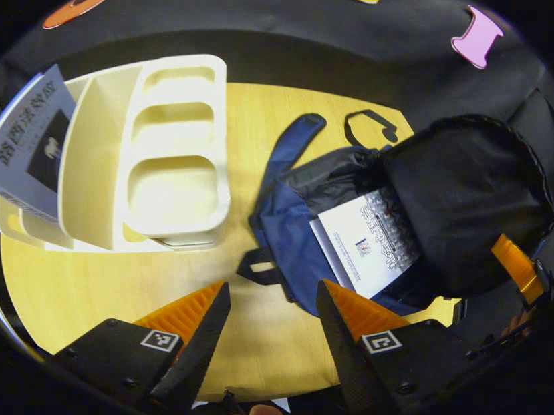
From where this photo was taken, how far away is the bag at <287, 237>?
About 11.8 in

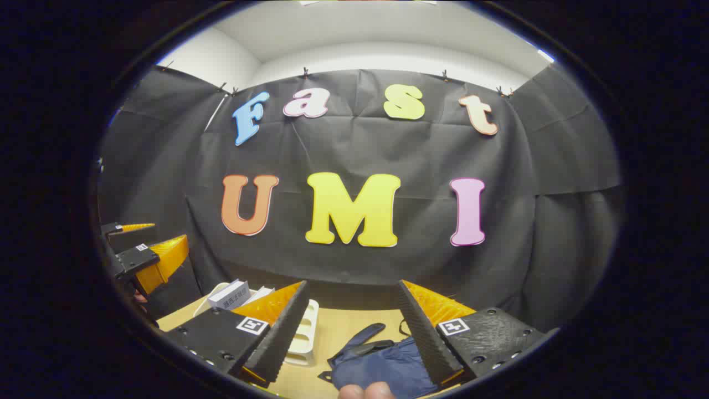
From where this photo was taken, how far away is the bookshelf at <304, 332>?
About 13.9 in

